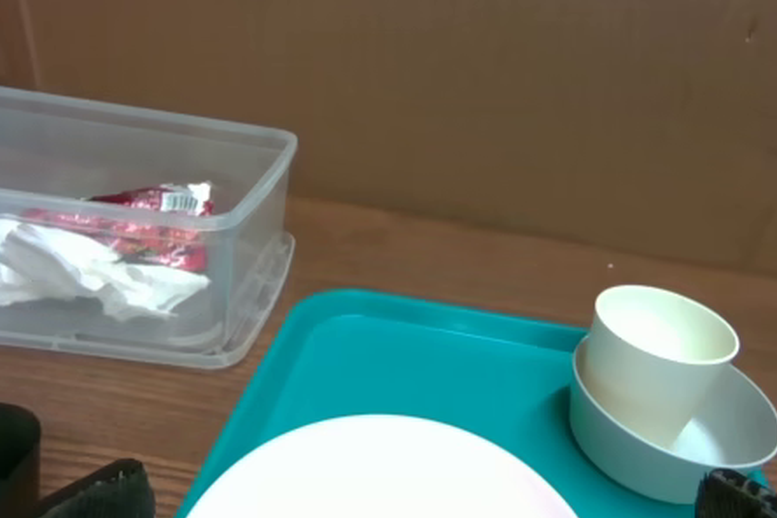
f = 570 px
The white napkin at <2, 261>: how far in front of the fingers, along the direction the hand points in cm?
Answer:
24.0
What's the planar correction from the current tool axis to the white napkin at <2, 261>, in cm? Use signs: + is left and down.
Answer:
+25.5, +6.1
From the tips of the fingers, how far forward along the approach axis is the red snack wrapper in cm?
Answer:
22.9
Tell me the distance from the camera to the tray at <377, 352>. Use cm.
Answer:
39.4
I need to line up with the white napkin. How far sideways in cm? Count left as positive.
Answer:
+25.5
